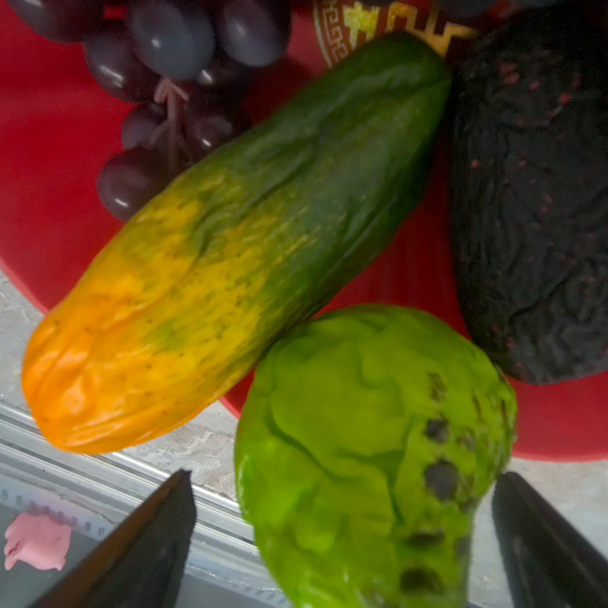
To aim the TCP right at the red plate at (27, 180), is that up or down in the image?
Answer:
up
From the wrist cam's point of view, where is the long green-orange fruit at (245, 247) relative to the gripper's aim, horizontally and vertically?
Answer:
left: 19 millimeters / up: 61 millimeters
In order to align with the red plate at (27, 180), should the arm translate left or right?
Answer:
left
What is the projected distance from the fingertips to the long green-orange fruit at (245, 247) along the approach direction?
Answer:
7 millimeters
